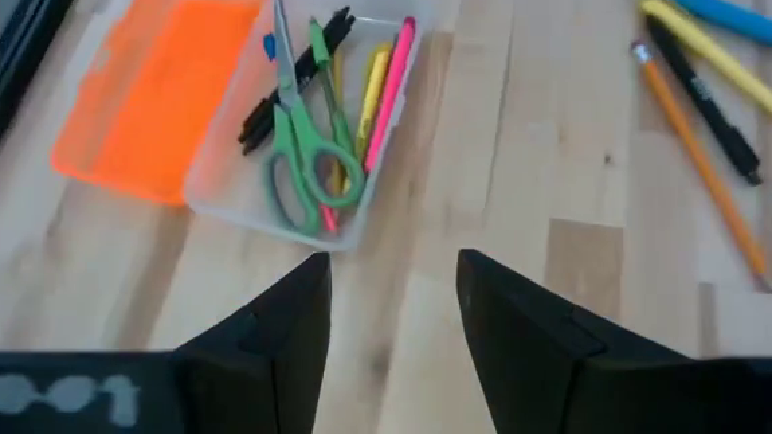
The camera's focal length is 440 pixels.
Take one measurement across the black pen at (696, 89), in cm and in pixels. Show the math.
Physical span ≈ 14.4 cm
Edge pixels: (646, 17), (761, 183)
Span in the image = √((761 − 646)² + (183 − 17)²) = 202 px
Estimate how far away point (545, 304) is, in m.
0.08
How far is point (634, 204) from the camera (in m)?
0.29
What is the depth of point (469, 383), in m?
0.27
